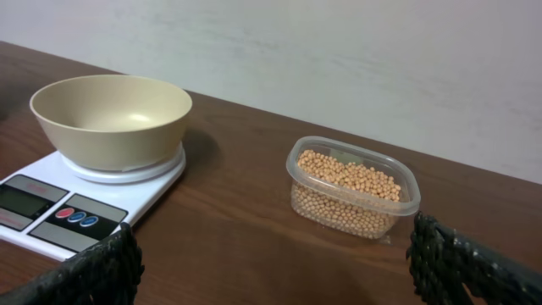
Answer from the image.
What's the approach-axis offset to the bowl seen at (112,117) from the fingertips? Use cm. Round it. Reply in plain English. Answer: Still 30 centimetres.
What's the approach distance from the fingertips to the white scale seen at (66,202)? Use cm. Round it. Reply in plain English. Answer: Estimated 16 centimetres.
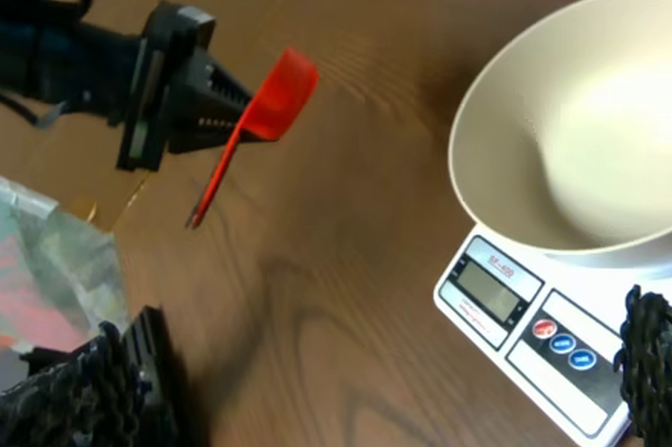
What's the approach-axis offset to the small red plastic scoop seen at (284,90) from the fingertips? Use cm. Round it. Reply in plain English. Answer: Still 23 centimetres.
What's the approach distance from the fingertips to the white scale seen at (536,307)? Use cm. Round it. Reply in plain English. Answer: Estimated 18 centimetres.
